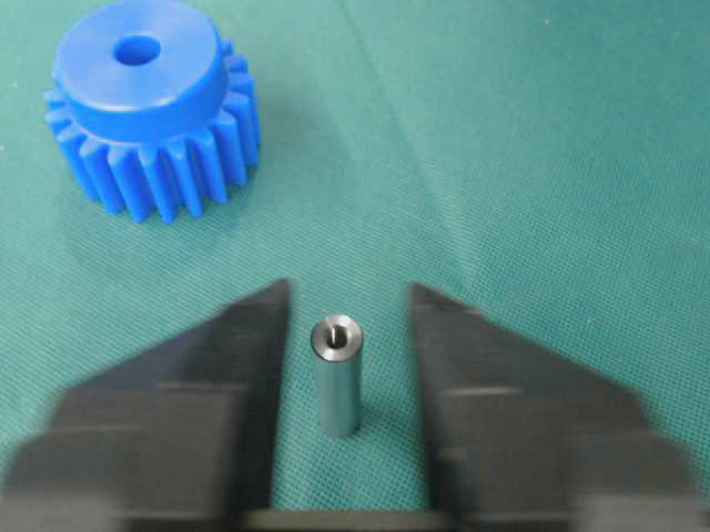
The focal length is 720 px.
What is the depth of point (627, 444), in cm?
8.3
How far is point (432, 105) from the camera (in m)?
0.263
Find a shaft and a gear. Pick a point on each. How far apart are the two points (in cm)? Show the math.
Shaft: pixel (336, 377), depth ≈ 16.5 cm
Gear: pixel (150, 104), depth ≈ 20.3 cm
Gap across the image ≈ 8.9 cm
Depth gap = 20.3 - 16.5 = 3.8 cm
Straight-line distance = sqrt(gap across the image^2 + depth gap^2) = sqrt(8.9^2 + 3.8^2) = 9.7 cm
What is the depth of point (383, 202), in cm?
24.0
